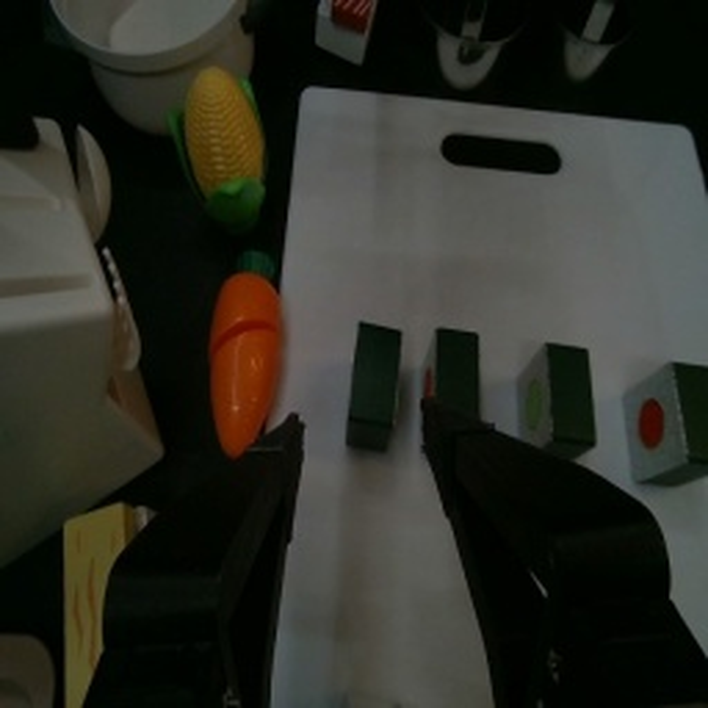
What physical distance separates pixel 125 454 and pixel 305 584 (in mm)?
101

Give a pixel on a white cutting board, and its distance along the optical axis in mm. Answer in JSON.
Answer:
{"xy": [554, 222], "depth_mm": 289}

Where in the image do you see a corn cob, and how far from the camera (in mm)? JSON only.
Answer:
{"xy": [222, 145], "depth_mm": 239}

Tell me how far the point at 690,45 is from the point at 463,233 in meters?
0.24

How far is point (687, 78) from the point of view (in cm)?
33.5

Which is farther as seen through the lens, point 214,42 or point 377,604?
point 214,42

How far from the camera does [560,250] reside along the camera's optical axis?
283 mm

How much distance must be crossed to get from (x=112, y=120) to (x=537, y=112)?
307mm

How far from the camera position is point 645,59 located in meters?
0.34

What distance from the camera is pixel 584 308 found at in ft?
0.89

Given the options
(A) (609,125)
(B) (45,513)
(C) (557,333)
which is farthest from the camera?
(A) (609,125)

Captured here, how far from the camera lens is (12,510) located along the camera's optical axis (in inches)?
7.44

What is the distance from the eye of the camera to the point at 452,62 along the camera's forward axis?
1.025 ft

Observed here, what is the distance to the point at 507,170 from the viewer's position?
301 mm

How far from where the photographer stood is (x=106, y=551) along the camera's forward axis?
0.19m

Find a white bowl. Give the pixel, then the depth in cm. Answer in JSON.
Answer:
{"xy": [153, 29], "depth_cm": 29.9}

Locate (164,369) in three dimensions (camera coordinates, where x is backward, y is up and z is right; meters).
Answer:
(-0.250, -0.005, -0.110)

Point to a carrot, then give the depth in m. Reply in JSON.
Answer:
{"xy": [250, 355], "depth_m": 0.225}

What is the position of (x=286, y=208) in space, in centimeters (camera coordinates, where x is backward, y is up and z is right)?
(-28.6, 7.3, -4.6)

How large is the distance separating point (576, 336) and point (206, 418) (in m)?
0.22
